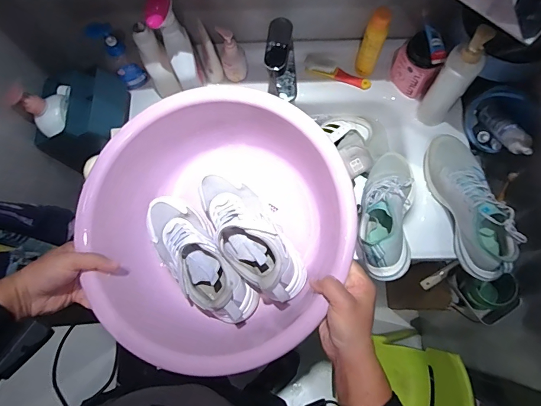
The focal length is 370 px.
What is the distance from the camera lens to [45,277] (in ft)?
1.615

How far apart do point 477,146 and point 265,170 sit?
0.486m

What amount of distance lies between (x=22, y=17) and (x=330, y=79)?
25.23 inches

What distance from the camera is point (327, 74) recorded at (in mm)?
858

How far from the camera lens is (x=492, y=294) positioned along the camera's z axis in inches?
33.33

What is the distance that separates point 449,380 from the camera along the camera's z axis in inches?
41.24

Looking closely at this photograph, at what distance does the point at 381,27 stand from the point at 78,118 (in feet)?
2.049

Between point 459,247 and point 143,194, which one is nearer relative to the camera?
point 143,194

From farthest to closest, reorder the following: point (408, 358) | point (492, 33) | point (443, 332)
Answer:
1. point (443, 332)
2. point (408, 358)
3. point (492, 33)

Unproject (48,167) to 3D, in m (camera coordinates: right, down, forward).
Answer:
(-0.490, -0.078, 0.835)

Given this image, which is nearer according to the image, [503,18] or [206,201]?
[206,201]

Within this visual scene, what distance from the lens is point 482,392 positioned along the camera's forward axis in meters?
1.358

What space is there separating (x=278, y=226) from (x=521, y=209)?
0.575m

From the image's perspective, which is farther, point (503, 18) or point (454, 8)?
point (503, 18)

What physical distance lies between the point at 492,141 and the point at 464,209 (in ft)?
0.709

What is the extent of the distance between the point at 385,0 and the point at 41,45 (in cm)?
73.4

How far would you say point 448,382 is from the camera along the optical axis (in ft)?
3.448

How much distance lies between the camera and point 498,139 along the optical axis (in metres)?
0.763

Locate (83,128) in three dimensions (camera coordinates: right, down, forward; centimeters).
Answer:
(-36.8, -14.8, 74.2)

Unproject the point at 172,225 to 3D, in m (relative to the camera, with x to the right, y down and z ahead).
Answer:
(-0.158, 0.037, 0.602)

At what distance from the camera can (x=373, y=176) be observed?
2.586 ft

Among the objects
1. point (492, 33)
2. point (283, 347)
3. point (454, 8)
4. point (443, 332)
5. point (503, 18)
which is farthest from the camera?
point (443, 332)

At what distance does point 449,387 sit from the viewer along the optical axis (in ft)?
3.424
